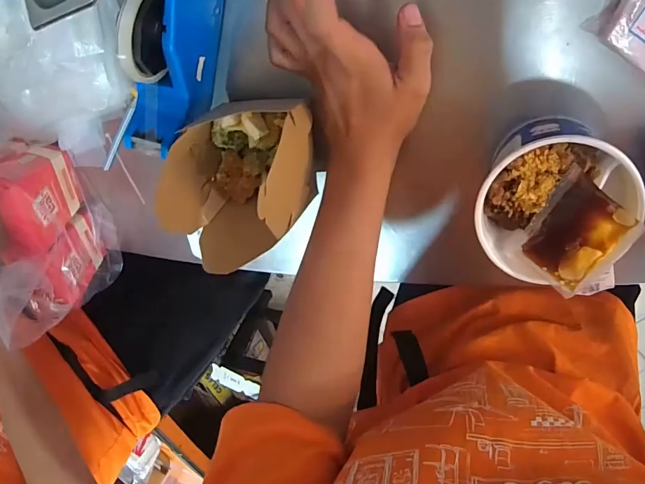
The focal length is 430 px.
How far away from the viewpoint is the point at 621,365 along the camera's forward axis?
399 mm

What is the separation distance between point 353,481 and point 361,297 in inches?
5.86

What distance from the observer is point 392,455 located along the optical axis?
285 mm

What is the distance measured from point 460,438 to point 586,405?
0.157 metres

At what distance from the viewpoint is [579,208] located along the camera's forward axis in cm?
25.5

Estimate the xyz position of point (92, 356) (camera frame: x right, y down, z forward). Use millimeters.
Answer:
(-360, 185, 583)

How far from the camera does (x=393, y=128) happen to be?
299mm

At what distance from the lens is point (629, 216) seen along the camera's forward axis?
0.239 metres

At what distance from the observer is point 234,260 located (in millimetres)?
351

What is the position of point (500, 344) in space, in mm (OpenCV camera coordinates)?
(188, 117, 436)

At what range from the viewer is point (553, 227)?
27.5 centimetres

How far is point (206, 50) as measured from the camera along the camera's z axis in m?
0.328

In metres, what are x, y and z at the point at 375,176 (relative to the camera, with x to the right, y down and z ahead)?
(0.040, -0.049, 0.321)

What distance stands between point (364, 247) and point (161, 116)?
0.652 ft

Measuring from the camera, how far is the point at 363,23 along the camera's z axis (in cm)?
34.3
